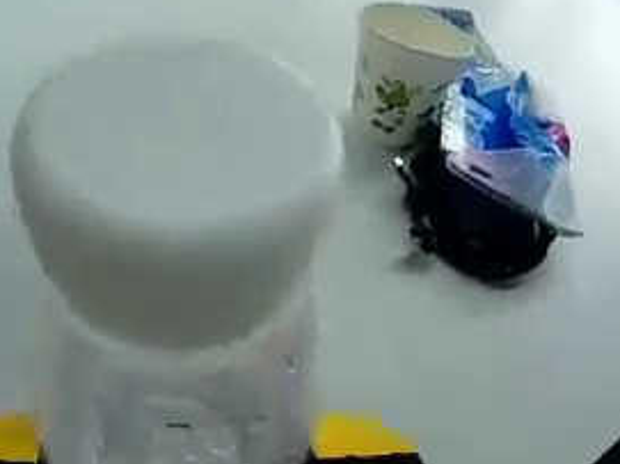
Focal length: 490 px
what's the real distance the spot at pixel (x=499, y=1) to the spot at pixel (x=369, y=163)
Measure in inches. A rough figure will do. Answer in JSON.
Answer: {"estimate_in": 18}
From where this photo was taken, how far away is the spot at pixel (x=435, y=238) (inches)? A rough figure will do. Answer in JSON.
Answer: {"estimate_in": 10}
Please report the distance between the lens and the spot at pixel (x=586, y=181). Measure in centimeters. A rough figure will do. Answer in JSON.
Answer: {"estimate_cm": 36}
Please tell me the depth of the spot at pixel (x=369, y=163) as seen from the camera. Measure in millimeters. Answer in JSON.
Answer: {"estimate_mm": 311}
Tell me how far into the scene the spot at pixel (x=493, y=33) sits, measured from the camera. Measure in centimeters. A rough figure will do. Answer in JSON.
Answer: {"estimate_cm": 50}
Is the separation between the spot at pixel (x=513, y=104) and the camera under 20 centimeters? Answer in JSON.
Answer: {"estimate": false}
